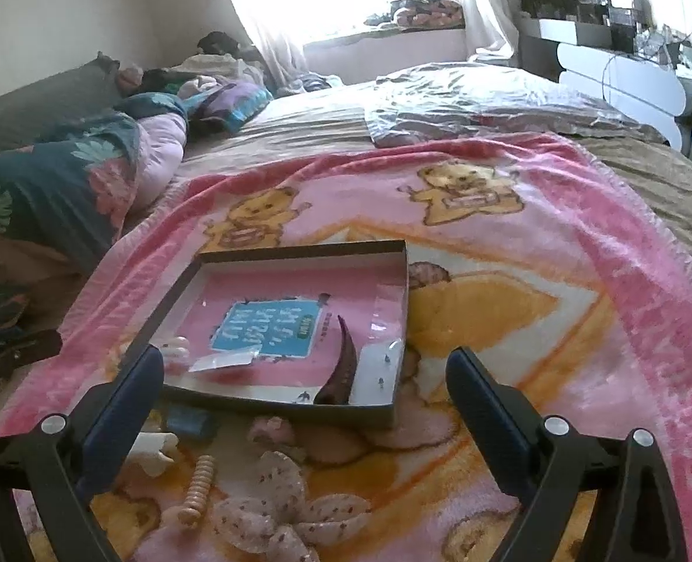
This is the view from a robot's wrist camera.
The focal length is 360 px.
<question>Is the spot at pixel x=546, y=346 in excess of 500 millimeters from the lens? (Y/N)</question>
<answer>N.</answer>
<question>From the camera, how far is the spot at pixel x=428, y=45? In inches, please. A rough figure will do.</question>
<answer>About 90 inches.</answer>
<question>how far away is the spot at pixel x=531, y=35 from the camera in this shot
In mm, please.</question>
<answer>About 1880 millimeters.</answer>
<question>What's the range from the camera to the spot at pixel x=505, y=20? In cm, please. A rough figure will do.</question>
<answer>About 189 centimeters.</answer>
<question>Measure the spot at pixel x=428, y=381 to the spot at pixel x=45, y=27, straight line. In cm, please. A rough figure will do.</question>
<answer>About 249 centimeters.</answer>
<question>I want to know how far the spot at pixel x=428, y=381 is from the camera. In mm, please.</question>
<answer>About 317 millimeters.</answer>
